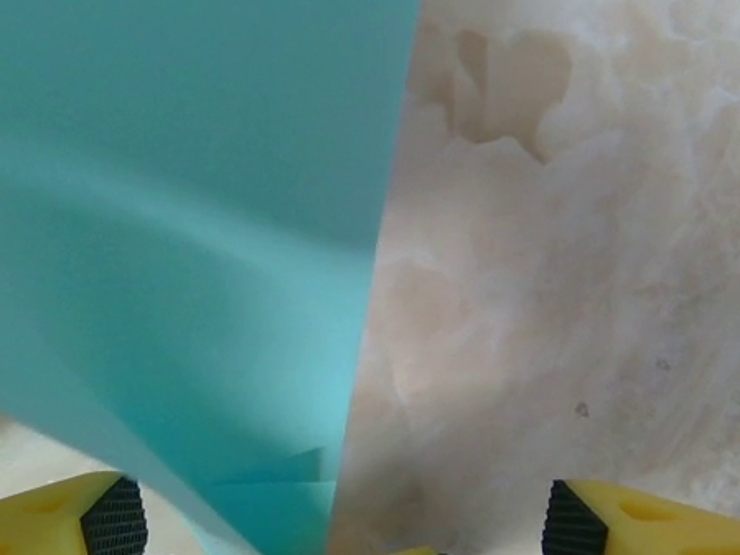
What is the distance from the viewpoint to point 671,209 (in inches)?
8.31

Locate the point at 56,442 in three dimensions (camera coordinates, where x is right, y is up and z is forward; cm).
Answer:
(-5.2, -2.7, 10.5)

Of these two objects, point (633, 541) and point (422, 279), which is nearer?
point (633, 541)

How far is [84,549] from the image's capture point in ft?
0.24

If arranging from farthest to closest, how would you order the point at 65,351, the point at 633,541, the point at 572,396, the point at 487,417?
the point at 572,396 > the point at 487,417 > the point at 65,351 > the point at 633,541

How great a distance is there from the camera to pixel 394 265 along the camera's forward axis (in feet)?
0.46

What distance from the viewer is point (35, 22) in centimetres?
7.9

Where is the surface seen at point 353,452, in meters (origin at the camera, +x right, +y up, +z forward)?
(-0.004, -0.042, 0.156)

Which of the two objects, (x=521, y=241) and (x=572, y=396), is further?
(x=572, y=396)

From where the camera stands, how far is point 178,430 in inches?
4.59

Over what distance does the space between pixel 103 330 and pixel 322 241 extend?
0.04 meters

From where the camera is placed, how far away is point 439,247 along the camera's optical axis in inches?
5.77

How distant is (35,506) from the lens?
0.252 feet

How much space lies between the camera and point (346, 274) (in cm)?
12.9

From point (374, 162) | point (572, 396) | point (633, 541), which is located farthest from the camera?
point (572, 396)

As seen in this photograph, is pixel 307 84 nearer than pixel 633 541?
No

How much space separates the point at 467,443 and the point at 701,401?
0.567ft

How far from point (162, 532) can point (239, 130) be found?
0.08 metres

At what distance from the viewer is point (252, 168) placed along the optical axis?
0.11 m

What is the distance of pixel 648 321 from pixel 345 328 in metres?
0.14

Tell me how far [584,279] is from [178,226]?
13.1cm

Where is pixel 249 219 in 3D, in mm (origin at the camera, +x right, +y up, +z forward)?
(-20, 10, 109)

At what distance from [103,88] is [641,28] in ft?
0.44
